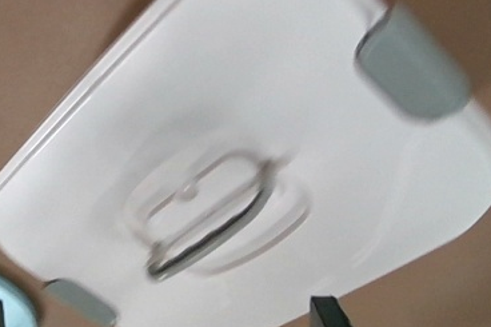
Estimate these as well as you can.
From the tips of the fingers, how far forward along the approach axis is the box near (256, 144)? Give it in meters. approximately 0.156 m
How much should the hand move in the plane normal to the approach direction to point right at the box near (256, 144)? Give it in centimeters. right: 5.1 cm, up: 2.6 cm
